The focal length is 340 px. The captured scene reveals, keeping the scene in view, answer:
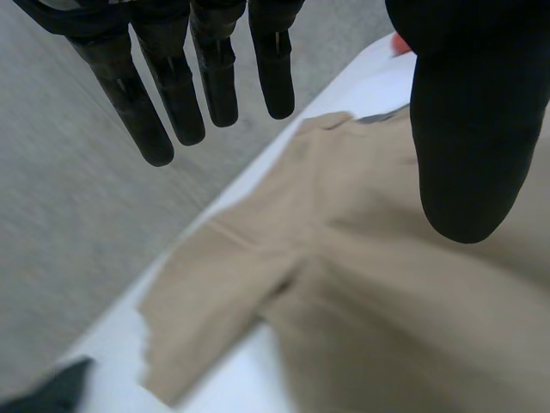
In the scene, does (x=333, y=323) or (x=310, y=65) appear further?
(x=310, y=65)

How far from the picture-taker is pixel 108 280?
0.663m

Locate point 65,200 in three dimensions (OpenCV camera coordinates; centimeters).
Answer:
(-38.7, -1.6, 61.7)

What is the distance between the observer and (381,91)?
1.899 feet

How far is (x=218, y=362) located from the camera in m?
0.322

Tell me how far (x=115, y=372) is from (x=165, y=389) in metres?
0.138

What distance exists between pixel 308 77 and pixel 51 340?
803mm

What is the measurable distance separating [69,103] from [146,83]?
0.145 meters

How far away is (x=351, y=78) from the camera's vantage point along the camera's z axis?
783mm

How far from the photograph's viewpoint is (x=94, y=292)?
651 mm

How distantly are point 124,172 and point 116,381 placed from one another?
39.1 cm

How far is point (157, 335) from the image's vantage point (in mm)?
430

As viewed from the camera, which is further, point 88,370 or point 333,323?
point 88,370

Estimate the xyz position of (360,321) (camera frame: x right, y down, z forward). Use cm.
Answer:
(6.3, 8.3, 25.0)

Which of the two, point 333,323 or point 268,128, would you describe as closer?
point 333,323

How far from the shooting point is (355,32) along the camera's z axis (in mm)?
924

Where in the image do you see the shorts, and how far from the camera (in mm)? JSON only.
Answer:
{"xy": [387, 285], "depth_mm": 256}

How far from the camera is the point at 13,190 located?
1.895 ft
